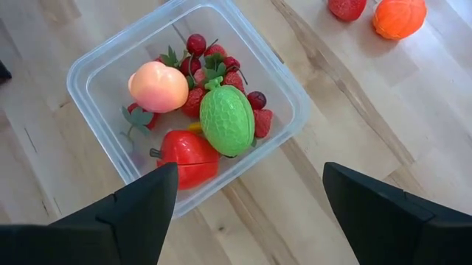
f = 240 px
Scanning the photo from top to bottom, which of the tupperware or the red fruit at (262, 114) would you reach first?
the tupperware
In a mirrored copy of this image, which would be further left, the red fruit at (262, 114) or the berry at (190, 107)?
the red fruit
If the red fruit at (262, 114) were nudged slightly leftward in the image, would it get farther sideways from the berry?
no
